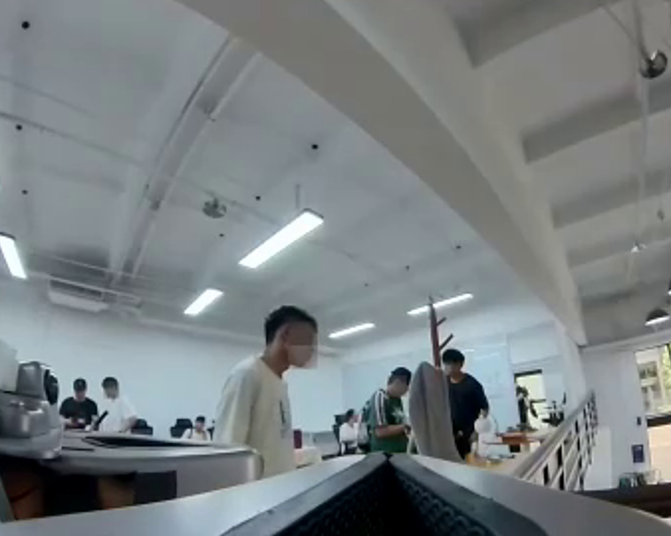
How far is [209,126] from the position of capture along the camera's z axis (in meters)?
2.274

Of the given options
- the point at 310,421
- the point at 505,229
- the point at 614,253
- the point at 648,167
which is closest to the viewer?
the point at 505,229

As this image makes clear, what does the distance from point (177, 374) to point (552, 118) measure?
6232 millimetres

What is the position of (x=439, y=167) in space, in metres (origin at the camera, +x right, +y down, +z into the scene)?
(0.370, -0.376, 1.040)

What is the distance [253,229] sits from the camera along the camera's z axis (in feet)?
12.874

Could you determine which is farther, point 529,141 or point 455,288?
point 455,288

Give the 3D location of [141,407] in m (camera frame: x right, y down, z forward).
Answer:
(-3.114, 2.066, 4.129)

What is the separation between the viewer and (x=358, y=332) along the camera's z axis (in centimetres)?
616.0

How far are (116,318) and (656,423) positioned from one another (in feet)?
34.361

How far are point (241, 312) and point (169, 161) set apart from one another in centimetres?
361.1

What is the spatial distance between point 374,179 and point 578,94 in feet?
7.347

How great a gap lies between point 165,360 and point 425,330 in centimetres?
464.7

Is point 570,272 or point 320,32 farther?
point 570,272

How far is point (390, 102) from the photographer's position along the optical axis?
82.1 centimetres

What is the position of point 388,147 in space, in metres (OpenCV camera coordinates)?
(0.165, -0.403, 0.967)

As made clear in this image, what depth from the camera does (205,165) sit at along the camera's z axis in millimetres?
2918

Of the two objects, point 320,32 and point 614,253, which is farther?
point 614,253

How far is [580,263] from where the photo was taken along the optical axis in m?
4.078

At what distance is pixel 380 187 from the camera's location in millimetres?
3325

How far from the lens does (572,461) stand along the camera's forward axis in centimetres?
151.2

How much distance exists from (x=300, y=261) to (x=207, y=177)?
202.2 centimetres

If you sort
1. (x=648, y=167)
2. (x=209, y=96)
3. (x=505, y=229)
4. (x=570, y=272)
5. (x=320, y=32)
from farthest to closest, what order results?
(x=570, y=272) > (x=648, y=167) > (x=209, y=96) > (x=505, y=229) > (x=320, y=32)

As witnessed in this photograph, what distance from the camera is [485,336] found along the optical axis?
4.853 meters
